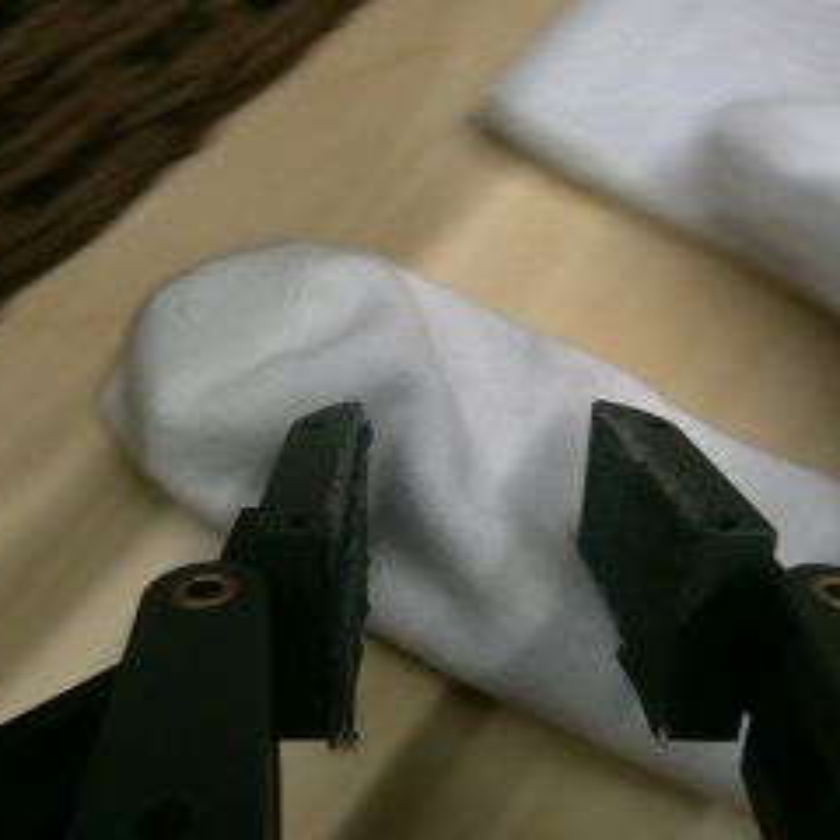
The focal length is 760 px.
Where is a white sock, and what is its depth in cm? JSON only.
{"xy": [299, 327], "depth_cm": 11.1}
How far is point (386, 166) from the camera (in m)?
0.14
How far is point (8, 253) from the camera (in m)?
0.12
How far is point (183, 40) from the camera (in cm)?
12.7
